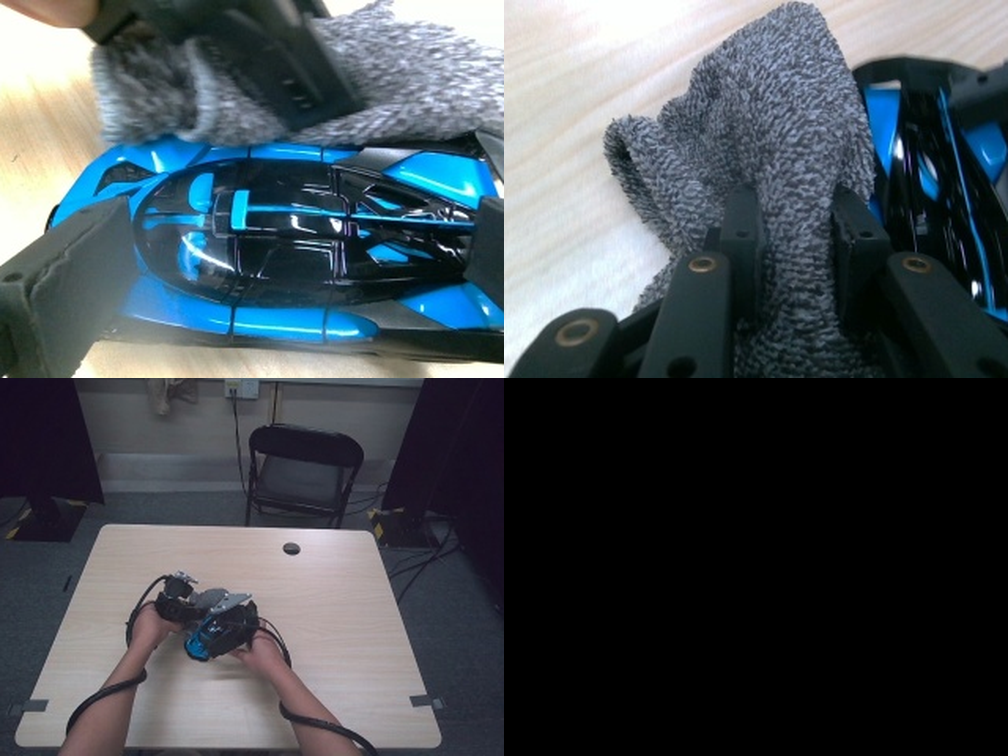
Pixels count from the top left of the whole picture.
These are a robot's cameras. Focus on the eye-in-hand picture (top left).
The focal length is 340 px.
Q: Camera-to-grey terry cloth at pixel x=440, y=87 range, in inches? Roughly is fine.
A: 4 inches
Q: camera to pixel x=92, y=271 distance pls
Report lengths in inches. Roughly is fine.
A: 3 inches
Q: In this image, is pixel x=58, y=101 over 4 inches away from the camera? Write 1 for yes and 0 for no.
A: 1
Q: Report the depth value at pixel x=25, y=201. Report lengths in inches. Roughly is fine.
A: 5 inches
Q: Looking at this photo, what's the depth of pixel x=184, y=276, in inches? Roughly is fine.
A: 4 inches
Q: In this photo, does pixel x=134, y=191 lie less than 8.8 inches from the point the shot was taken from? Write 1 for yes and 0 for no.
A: 1
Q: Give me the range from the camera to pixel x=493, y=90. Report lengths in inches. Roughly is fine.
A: 4 inches
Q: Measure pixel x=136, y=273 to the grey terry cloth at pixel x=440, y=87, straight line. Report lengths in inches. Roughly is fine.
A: 4 inches
